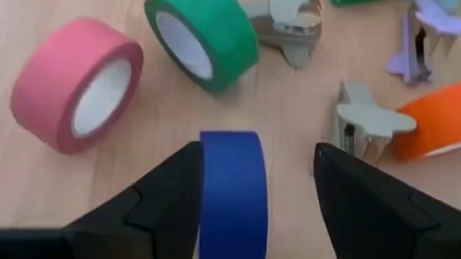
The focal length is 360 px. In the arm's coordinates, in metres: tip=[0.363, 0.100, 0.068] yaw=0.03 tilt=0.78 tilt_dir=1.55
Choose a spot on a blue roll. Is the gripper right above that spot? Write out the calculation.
Blue roll: pixel (235, 190)
Spot straight below the gripper: (254, 178)
Offset right in the image ~ -0.007 m
Offset up in the image ~ -0.005 m
Image right, in the arm's axes = (cos(yaw), sin(yaw)) = (cos(0.03), sin(0.03)) = (1.000, 0.030)
Image up, in the arm's axes = (-sin(yaw), cos(yaw)) = (-0.030, 1.000)
Move = offset right * image right + offset up * image up = -0.007 * (1.000, 0.030) + (-0.005) * (-0.030, 1.000) = (-0.007, -0.005) m
Goal = tip + move = (0.363, 0.100) + (-0.007, -0.005) = (0.356, 0.095) m
Distance to move = sqrt((-0.007)**2 + (-0.005)**2) = 0.009 m
Lined up (within 0.02 m)? 0.009 < 0.02, so yes
